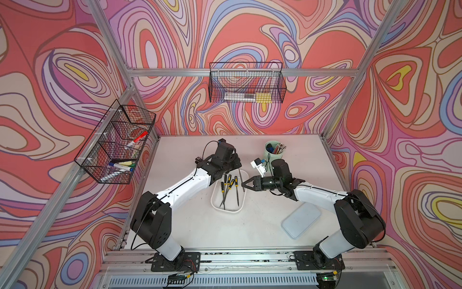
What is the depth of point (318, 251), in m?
0.667
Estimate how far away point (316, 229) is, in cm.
83.3
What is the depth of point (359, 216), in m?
0.488
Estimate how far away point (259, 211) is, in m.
0.894
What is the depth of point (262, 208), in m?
0.903
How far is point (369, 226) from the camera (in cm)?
45.7
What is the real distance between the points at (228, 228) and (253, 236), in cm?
12.2
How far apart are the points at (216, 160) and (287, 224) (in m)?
0.478
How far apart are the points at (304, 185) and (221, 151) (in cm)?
32.4
